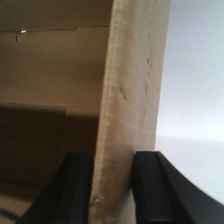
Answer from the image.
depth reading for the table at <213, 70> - 376 mm.
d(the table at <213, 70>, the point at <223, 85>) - 29 mm.
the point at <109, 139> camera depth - 79 mm.
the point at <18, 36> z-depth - 410 mm.
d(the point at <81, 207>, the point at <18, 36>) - 407 mm.
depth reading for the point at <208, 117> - 364 mm.
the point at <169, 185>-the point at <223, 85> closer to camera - The point at <169, 185>.
